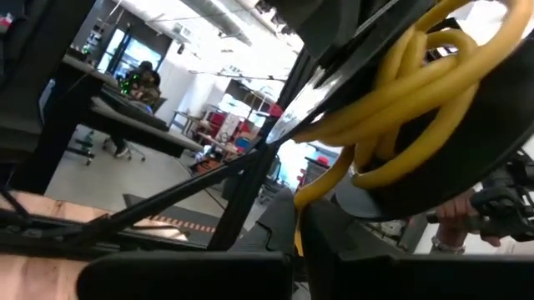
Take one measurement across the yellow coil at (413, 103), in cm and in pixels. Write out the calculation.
True size ≈ 2.5 cm
Edge pixels: (379, 67), (447, 138)
Size in the image = √((447 - 379)² + (138 - 67)²) = 98 px
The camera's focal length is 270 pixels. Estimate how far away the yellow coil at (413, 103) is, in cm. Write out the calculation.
Depth = focal length × true size / size in the image = 270 × 2.5 / 98 = 6.9 cm
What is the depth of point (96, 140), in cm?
362.4
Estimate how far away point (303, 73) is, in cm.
49.2
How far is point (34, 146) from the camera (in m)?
0.313
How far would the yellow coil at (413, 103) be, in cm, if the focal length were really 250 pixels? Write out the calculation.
Depth = focal length × true size / size in the image = 250 × 2.5 / 98 = 6.4 cm
